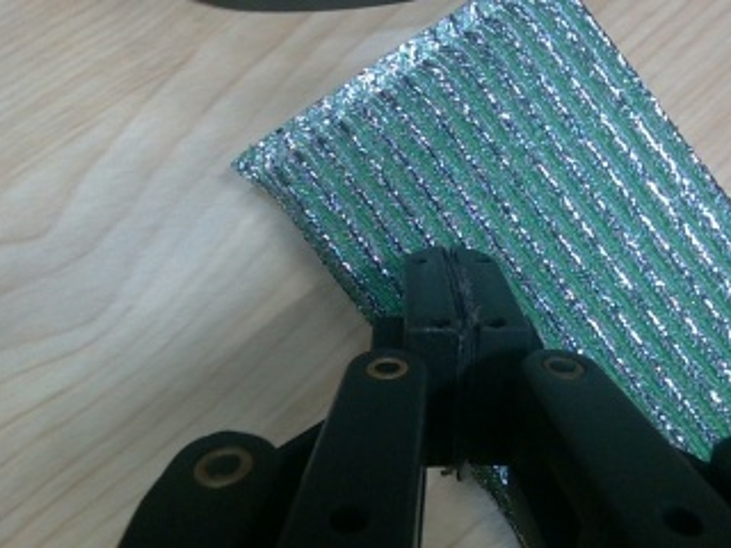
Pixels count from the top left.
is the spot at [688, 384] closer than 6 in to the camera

Yes

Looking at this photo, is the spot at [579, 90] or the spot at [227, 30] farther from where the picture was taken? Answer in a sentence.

Seen from the camera, of the spot at [579, 90] and the spot at [227, 30] the further one is the spot at [227, 30].

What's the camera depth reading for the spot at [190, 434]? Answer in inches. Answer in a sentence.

Relative to the camera, the spot at [190, 434] sits at a depth of 4.8 in.

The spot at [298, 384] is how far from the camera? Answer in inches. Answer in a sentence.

The distance from the camera to the spot at [298, 384] comes out to 4.8 in.

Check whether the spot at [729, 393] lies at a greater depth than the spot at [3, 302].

No

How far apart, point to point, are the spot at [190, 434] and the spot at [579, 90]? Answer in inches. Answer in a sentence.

The spot at [190, 434] and the spot at [579, 90] are 4.8 in apart.

